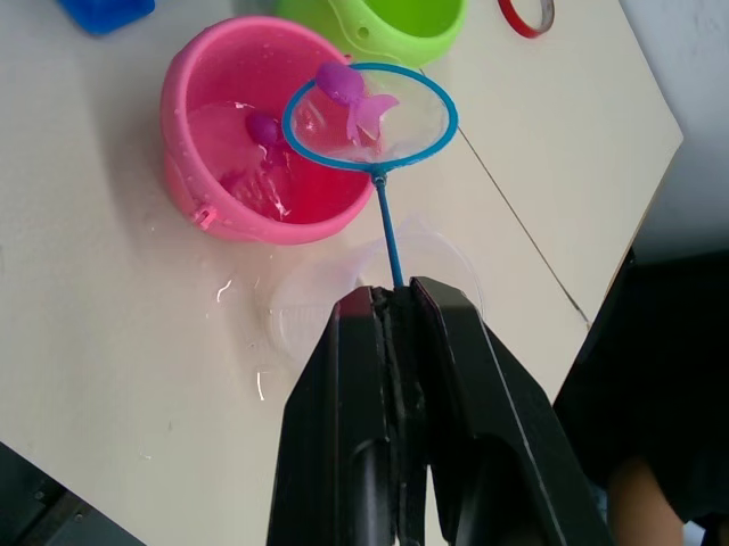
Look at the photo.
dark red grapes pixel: not found
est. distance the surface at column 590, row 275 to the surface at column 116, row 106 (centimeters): 47.6
